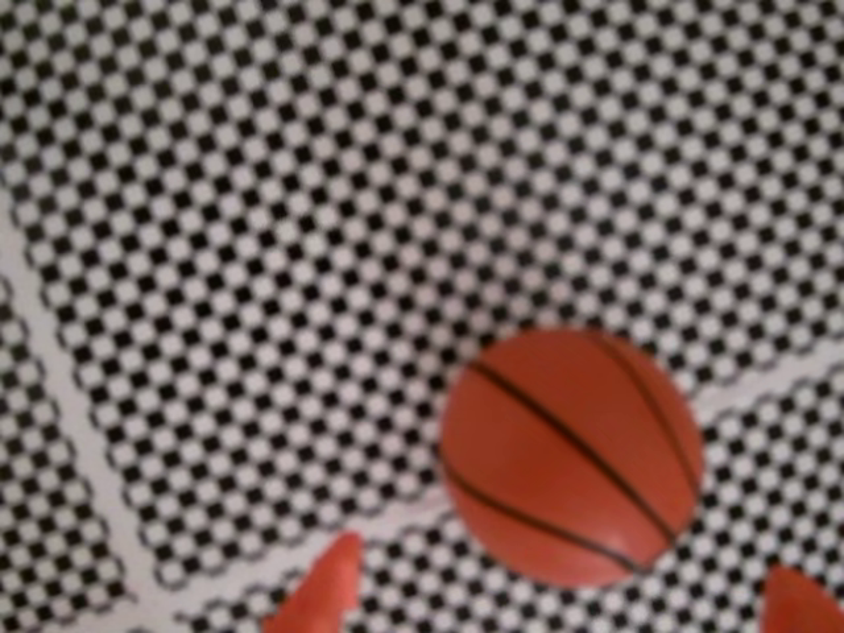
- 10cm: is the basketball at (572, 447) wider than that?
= No
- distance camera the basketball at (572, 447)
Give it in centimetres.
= 9.6
